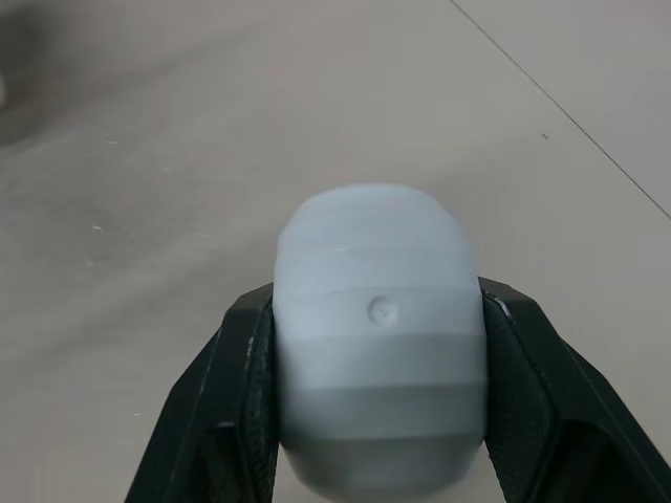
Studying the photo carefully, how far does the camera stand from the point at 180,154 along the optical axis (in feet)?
0.561

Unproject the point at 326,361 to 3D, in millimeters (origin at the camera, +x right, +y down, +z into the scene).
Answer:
(-2, 18, 69)

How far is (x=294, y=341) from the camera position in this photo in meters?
0.073

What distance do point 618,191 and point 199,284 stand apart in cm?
17.8

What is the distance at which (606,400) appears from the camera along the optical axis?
6.0 centimetres

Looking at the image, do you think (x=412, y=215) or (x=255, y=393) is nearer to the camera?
(x=255, y=393)

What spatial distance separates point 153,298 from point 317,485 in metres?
0.098

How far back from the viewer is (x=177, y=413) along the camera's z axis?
0.197 ft

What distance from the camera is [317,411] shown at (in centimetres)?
6.9

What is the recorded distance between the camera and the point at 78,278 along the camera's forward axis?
0.482 ft

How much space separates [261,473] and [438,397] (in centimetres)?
3.1

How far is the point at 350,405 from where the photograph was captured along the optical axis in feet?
0.222

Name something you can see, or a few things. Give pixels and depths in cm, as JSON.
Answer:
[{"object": "pale grey domed plastic lid", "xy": [372, 314], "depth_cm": 7.1}]

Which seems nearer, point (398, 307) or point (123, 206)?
point (398, 307)

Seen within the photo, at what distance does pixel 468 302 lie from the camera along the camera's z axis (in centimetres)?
7.6

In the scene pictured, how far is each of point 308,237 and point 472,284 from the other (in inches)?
1.31

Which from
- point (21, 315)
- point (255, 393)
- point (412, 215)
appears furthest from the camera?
point (21, 315)

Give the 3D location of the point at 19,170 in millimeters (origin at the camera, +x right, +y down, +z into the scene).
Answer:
(-130, -34, 166)
